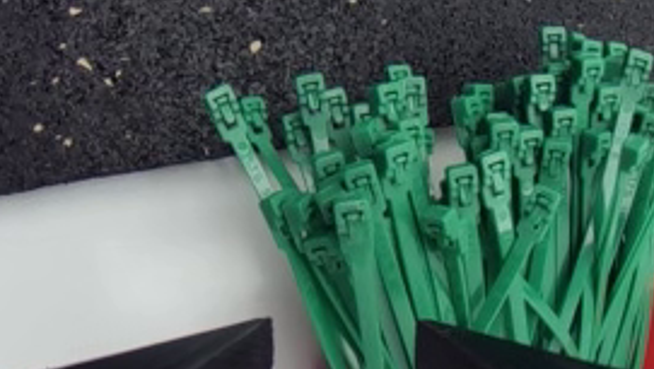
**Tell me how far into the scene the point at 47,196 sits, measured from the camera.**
approximately 19cm

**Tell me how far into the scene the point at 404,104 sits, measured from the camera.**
approximately 15cm

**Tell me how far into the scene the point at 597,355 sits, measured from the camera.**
approximately 17cm

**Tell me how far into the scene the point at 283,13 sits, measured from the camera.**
approximately 20cm

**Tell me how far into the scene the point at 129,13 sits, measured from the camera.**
approximately 19cm

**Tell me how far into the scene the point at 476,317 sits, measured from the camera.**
approximately 15cm

